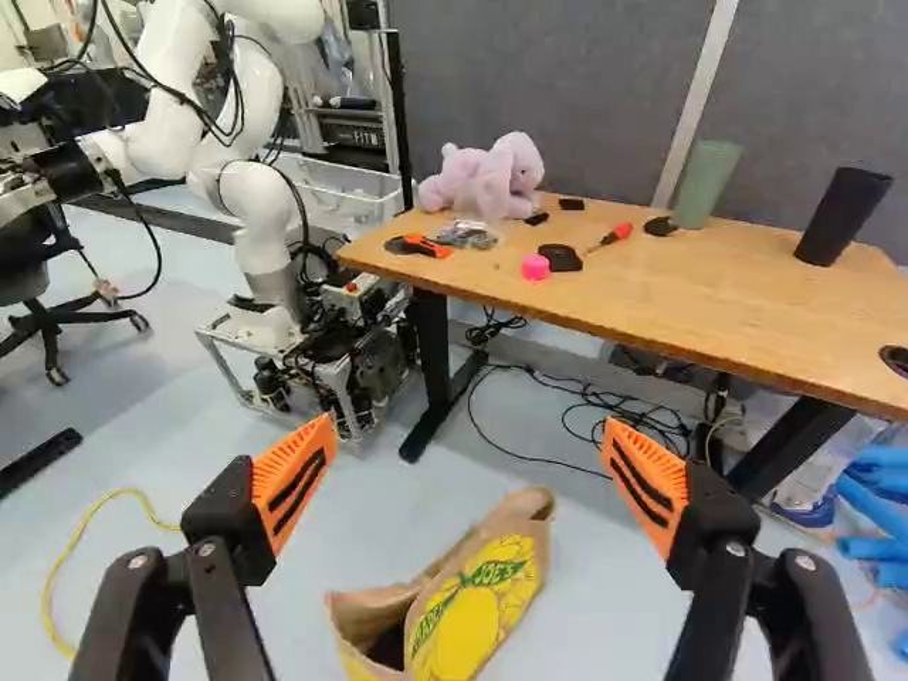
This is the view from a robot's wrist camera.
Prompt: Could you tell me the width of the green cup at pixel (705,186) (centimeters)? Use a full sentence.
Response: The green cup at pixel (705,186) measures 9.1cm across.

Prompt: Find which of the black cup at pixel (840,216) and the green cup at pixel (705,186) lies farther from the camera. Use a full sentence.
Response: In terms of distance to the camera, between the black cup at pixel (840,216) and the green cup at pixel (705,186) the larger belongs to the green cup.

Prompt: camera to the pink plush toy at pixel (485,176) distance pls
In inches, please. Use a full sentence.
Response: The pink plush toy at pixel (485,176) is at a depth of 28.9in.

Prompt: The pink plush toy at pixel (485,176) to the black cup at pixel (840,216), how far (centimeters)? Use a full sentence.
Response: distance from the pink plush toy at pixel (485,176) to the black cup at pixel (840,216) is roughly 67.1cm

